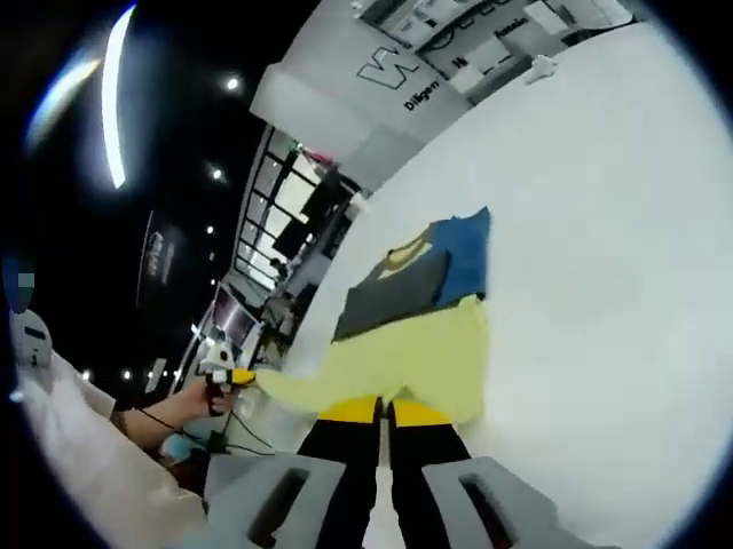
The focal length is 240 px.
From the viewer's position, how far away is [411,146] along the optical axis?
4.118ft

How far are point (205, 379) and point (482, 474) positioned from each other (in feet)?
1.690

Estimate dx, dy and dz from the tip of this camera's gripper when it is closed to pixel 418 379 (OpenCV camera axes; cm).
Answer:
(3.0, 4.7, 12.4)

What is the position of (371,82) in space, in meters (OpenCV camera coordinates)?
(-0.099, -2.137, 1.868)

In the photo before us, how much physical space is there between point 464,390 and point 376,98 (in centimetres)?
276.8

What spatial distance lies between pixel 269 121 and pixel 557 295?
10.595 feet

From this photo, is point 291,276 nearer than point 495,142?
No

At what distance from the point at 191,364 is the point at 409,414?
6.500m

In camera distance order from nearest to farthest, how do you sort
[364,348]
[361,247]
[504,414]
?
[504,414] → [364,348] → [361,247]

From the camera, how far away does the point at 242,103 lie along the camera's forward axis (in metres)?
2.044

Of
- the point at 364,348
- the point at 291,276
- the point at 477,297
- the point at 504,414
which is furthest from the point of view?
the point at 291,276

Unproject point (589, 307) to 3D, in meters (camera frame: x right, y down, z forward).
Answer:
(0.160, 0.016, 0.135)

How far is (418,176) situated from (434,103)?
6.516 ft

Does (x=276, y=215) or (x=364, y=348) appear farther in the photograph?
(x=276, y=215)

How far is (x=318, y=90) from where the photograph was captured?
193.8cm

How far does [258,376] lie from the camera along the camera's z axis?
36.1 cm

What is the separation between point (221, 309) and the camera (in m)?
0.909

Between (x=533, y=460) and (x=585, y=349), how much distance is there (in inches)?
3.40

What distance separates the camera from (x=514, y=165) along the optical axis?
1.025 feet

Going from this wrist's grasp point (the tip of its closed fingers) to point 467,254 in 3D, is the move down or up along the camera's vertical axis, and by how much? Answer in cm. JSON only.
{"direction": "up", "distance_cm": 9.6}

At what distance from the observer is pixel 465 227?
12.86 inches

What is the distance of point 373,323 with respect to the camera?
39.9 cm

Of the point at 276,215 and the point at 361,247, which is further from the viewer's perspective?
the point at 276,215

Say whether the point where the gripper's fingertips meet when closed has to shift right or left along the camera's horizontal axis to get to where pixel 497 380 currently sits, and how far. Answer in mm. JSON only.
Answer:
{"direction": "right", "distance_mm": 86}

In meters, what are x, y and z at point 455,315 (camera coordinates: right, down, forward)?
(0.083, 0.032, 0.261)

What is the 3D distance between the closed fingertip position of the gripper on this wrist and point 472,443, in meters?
0.099

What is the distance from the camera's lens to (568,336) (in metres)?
0.141
